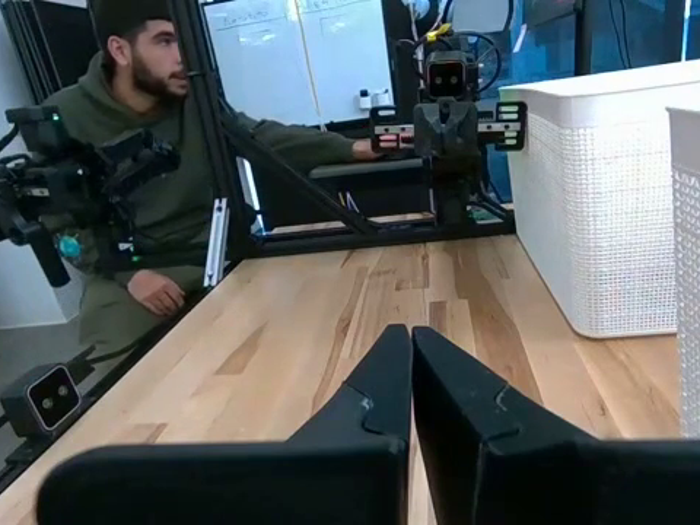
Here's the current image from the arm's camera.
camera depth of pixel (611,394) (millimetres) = 349
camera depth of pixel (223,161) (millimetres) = 772
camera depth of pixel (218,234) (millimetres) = 774
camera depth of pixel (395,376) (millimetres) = 78
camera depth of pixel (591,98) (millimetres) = 336
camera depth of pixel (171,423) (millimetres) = 402
